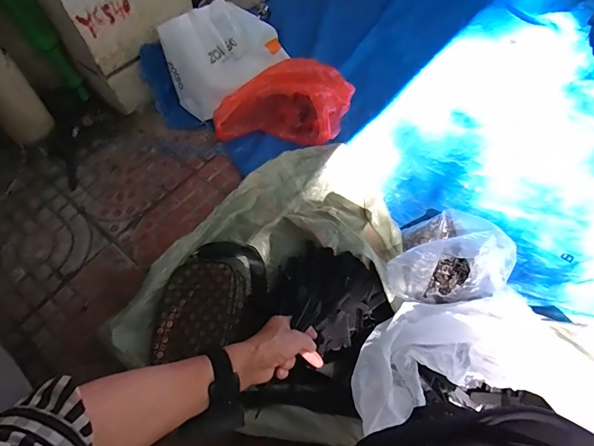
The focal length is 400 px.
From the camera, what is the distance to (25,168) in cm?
96.6

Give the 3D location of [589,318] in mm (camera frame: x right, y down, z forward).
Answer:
(541, 176, 741)

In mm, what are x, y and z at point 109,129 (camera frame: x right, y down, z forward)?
(-488, -242, 1040)

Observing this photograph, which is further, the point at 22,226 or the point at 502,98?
the point at 502,98

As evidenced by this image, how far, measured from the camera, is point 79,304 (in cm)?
81.3

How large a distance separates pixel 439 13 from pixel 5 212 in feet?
4.235

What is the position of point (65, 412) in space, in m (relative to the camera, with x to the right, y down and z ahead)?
(-0.177, 0.145, 0.307)

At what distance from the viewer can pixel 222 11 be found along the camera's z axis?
0.987 m

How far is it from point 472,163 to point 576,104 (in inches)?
13.47

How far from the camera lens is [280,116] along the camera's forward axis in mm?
972

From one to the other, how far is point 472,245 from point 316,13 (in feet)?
2.943

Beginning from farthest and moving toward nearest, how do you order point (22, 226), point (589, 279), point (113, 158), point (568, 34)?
point (568, 34) → point (113, 158) → point (22, 226) → point (589, 279)

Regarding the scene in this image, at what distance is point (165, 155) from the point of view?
3.265ft

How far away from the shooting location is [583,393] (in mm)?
512

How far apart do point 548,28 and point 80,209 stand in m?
1.335

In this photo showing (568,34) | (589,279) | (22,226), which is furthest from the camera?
(568,34)

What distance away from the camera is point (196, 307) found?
72.8cm

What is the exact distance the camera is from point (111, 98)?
99.2cm

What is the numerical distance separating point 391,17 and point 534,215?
71.7 centimetres

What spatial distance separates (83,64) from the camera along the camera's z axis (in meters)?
0.934

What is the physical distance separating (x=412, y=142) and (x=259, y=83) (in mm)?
399

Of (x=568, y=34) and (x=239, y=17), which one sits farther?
(x=568, y=34)

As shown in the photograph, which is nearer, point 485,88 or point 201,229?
point 201,229
